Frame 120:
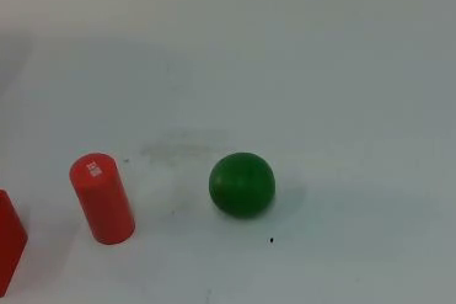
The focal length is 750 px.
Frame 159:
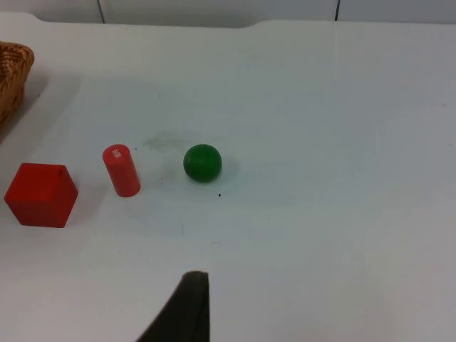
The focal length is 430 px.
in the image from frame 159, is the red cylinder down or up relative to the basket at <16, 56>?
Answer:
down
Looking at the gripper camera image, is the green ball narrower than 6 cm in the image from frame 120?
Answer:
Yes.
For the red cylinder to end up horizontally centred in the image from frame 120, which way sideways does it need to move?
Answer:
right
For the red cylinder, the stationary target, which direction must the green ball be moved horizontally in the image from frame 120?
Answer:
left
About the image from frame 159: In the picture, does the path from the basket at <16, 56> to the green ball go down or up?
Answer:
down
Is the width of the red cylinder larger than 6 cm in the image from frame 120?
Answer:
No.
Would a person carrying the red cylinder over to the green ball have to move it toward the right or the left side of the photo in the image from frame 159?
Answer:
right
